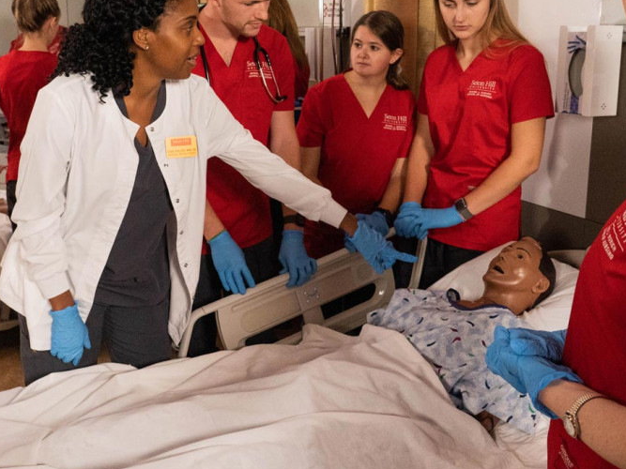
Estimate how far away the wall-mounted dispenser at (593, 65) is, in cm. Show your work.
Edges: (590, 24), (590, 117)
Real size ≈ 31.2 cm
Apparent size = 117 − 24 = 93 px
Focal length ≈ 650 px
Depth = focal length × real size / apparent size = 650 × 31.2 / 93 = 218.1 cm
